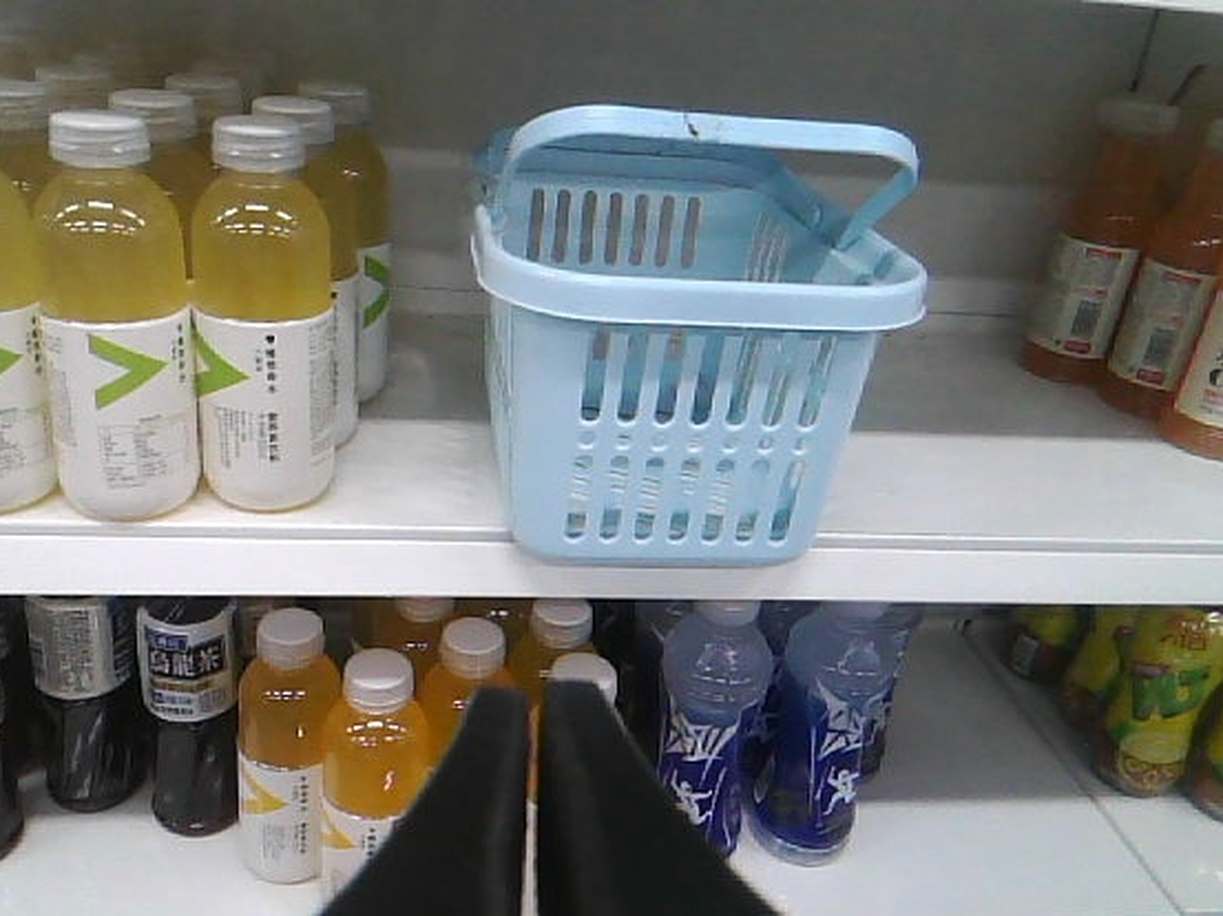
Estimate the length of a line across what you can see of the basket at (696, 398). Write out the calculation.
Actual size ≈ 20.8 cm
Endpoints: (694, 562), (701, 113)
Size in pixels = √((701 − 694)² + (562 − 113)²) = 449 px
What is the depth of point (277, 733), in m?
0.658
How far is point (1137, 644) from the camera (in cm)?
82.4
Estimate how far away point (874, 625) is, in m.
0.709
